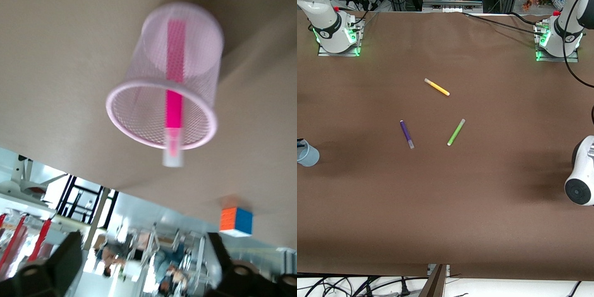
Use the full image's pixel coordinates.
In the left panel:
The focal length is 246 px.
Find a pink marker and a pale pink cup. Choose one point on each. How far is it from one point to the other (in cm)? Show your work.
Pink marker: at (173, 108), depth ≈ 22.9 cm
Pale pink cup: at (146, 75), depth ≈ 18.3 cm
Offset across the image ≈ 2.8 cm
Depth offset = 22.9 - 18.3 = 4.6 cm
Distance = sqrt(offset across the image^2 + depth offset^2) = sqrt(2.8^2 + 4.6^2) = 5.4 cm
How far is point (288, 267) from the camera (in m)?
1.07
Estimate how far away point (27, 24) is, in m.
0.27
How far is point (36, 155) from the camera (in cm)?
65.2
